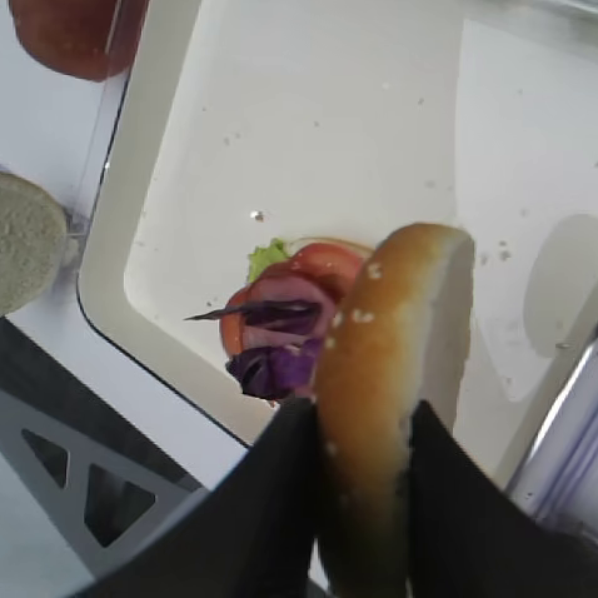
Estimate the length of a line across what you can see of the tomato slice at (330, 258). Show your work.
Real span ≈ 1.9 cm
Endpoints: (315, 281), (340, 245)
Span in the image = √((340 − 315)² + (281 − 245)²) = 44 px
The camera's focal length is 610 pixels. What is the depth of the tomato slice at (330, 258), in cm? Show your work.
Distance from the camera = focal length × real span / span in the image = 610 × 1.9 / 44 = 26.3 cm
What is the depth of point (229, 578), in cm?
6.4
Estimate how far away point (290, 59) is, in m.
0.293
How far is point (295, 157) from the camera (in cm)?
29.7
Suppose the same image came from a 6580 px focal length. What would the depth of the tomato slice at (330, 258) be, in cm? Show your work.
Distance from the camera = focal length × real span / span in the image = 6580 × 1.9 / 44 = 284.1 cm
